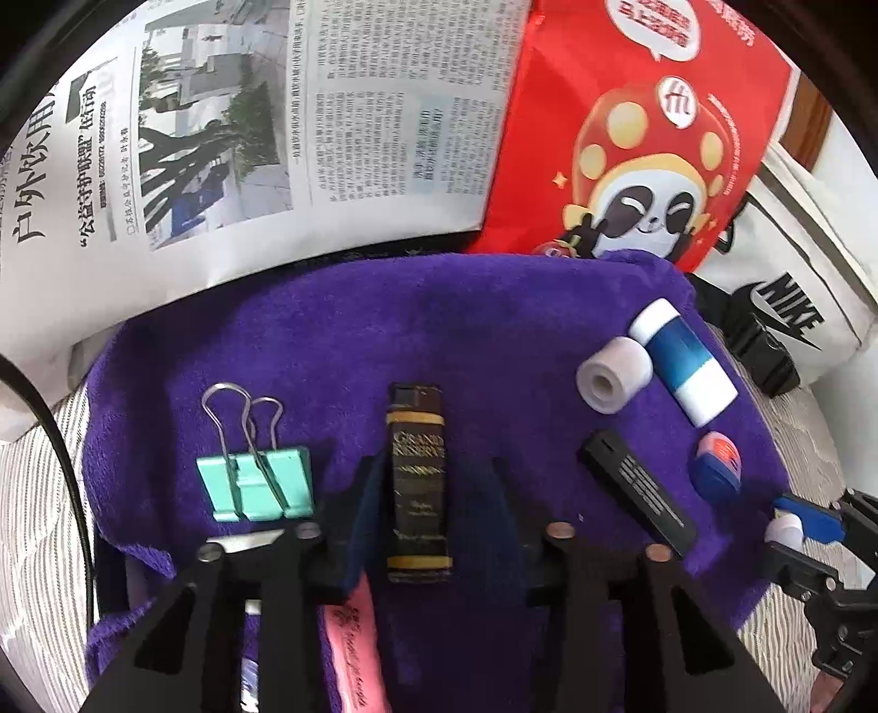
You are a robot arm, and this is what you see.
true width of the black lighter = 19 mm
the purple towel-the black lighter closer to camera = The black lighter
